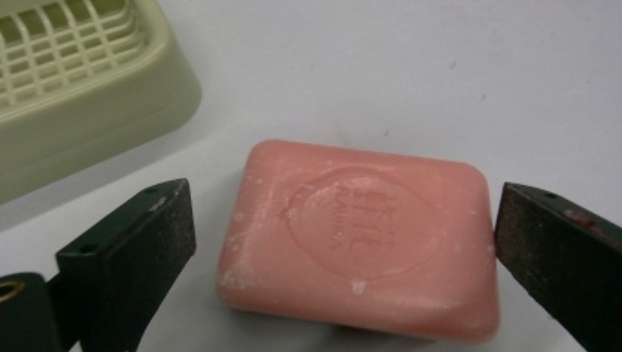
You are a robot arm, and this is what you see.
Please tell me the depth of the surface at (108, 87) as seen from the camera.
11.0 centimeters.
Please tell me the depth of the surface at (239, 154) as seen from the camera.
13.4 centimeters.
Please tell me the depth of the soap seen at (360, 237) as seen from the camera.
8.9 centimeters.
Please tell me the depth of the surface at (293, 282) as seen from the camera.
8.4 centimeters.
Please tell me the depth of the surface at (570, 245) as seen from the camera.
6.6 centimeters.
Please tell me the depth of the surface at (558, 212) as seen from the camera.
6.9 centimeters.
